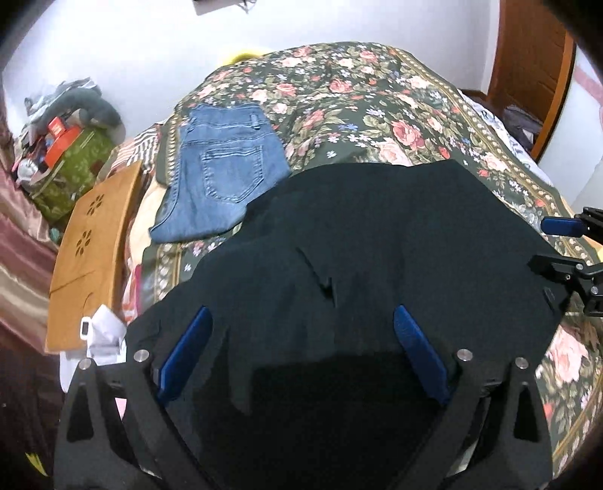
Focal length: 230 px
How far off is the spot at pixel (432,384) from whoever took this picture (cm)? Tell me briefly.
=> 6.3 centimetres or so.
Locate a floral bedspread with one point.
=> (377,112)
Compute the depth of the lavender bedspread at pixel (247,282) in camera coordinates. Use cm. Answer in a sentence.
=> I can't answer that: there isn't a lavender bedspread in the photo.
